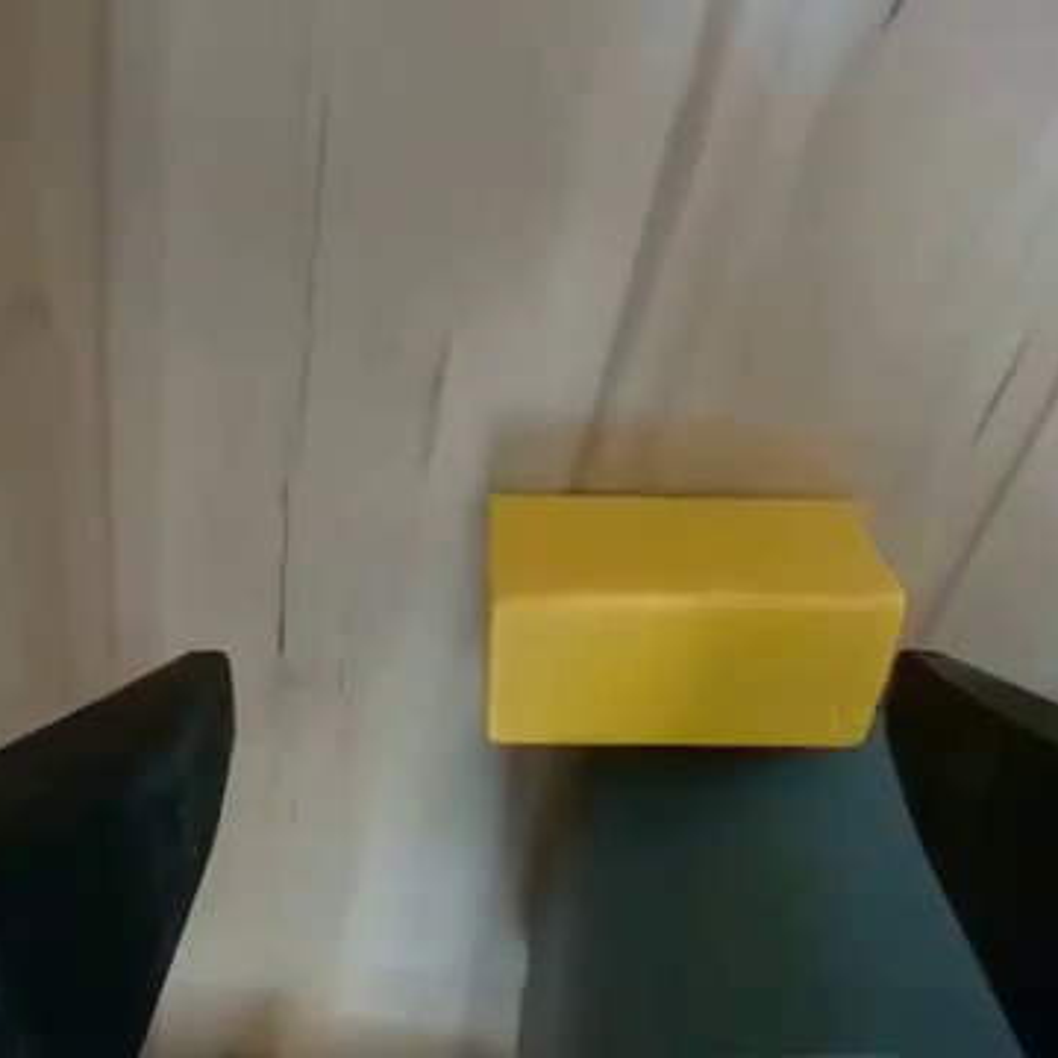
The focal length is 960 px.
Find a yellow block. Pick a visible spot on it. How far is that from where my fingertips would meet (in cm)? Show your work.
Where the fingertips would meet: at (557, 697), depth ≈ 10.9 cm
Yellow block: at (692, 621), depth ≈ 13.7 cm
Ahead = object depth − fingertip depth = 13.7 − 10.9 = 2.8 cm
Right of the fingertips ≈ 2.2 cm
Down from the fingertips ≈ -0.6 cm
Straight-line distance = √(ahead² + right² + down²) = √(2.8² + 2.2² + (-0.6)²) = 3.6 cm
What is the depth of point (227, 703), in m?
0.105
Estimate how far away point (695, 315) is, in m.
0.144
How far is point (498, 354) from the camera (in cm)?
14.8
